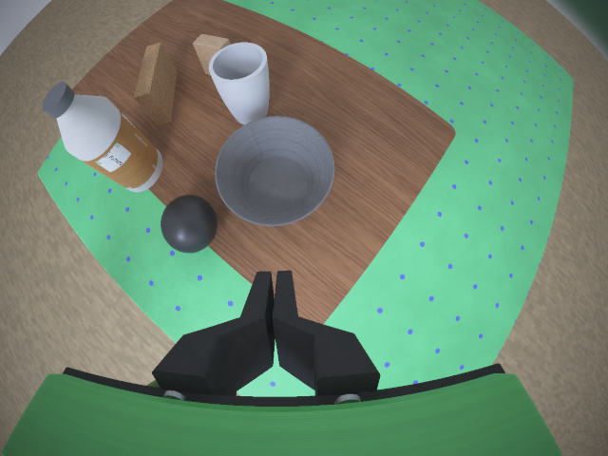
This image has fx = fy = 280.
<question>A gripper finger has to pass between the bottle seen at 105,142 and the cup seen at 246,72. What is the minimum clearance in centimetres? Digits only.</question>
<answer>9.9</answer>
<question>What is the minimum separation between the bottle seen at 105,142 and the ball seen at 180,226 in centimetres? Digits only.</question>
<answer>6.0</answer>
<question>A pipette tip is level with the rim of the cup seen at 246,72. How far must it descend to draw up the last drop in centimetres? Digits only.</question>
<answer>9.2</answer>
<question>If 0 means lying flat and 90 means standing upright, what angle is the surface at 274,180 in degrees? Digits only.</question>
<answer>0</answer>
